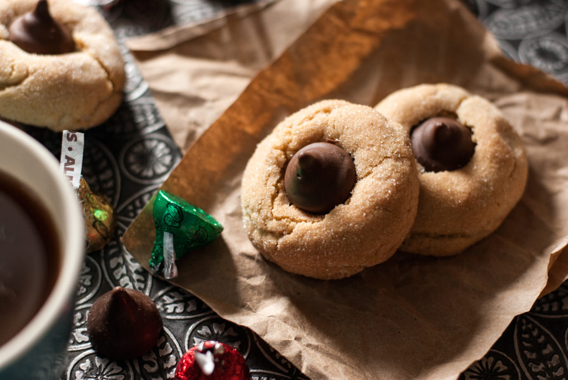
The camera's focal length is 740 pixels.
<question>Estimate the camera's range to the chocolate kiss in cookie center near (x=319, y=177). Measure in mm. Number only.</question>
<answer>216</answer>
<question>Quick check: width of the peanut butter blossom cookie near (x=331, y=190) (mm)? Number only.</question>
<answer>52</answer>
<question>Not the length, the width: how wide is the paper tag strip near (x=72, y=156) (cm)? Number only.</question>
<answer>0.6</answer>
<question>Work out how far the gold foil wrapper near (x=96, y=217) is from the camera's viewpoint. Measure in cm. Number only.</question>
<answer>23.2</answer>
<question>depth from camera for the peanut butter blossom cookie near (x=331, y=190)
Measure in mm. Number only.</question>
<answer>219</answer>
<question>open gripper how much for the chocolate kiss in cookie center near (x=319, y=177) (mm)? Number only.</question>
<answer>22</answer>
